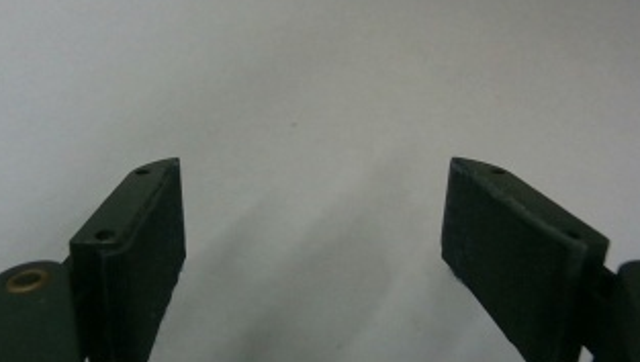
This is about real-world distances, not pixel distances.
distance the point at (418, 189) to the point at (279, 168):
0.042 m
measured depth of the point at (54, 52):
0.146 m
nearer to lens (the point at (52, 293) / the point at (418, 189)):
the point at (52, 293)
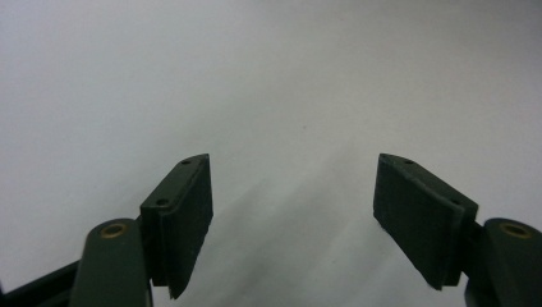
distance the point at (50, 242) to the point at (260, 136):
0.103 m
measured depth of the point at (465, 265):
0.066 m
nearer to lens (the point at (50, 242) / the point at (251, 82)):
the point at (50, 242)
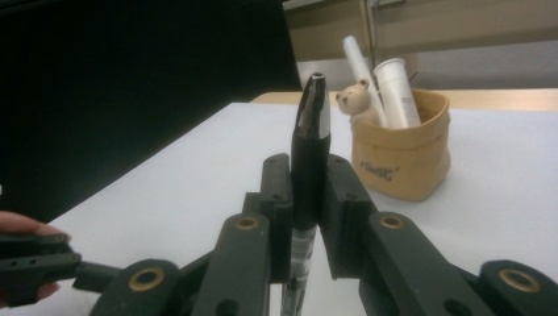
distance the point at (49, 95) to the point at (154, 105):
0.273 m
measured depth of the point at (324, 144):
0.083 m
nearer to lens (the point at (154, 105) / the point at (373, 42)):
the point at (154, 105)
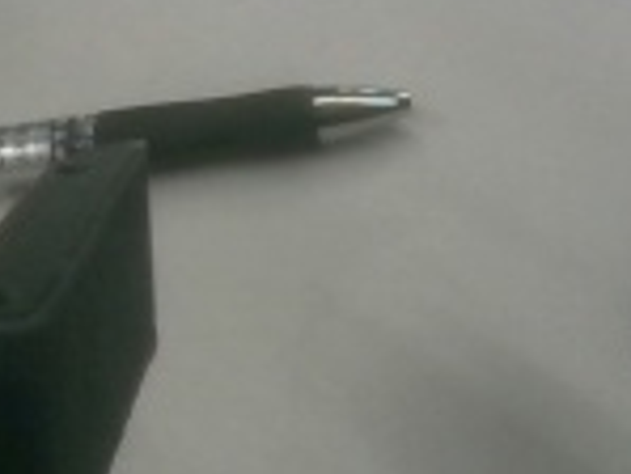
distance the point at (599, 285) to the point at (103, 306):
0.086 m
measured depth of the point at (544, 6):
0.173 m
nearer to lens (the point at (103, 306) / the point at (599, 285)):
the point at (103, 306)
